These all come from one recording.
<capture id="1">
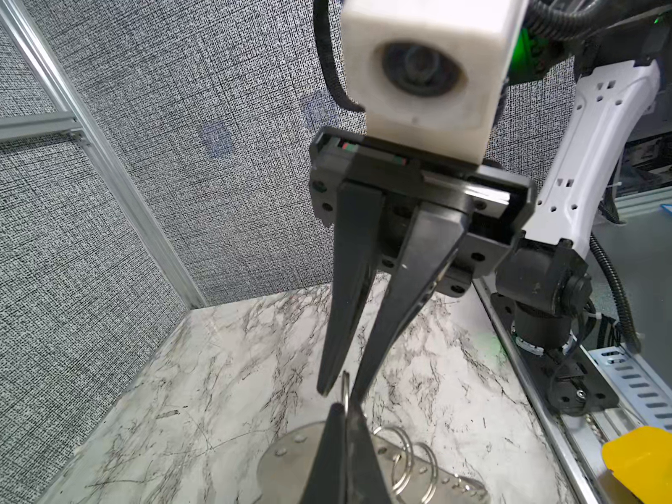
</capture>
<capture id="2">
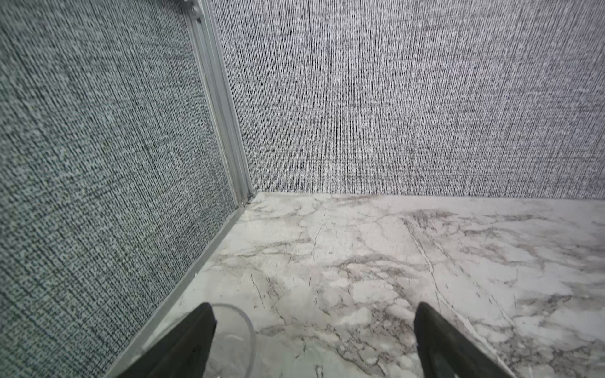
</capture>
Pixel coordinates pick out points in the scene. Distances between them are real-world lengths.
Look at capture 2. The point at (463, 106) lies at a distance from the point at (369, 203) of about 26cm.
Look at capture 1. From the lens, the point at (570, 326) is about 35cm away.
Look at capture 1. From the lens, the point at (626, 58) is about 29cm away.
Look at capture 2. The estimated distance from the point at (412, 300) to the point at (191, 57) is 54cm.
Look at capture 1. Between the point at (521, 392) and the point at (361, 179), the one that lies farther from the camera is the point at (521, 392).
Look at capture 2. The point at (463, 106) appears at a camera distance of 42cm.
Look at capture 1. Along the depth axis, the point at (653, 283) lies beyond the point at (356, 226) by 29cm.
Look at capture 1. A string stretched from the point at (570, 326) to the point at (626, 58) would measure 28cm.
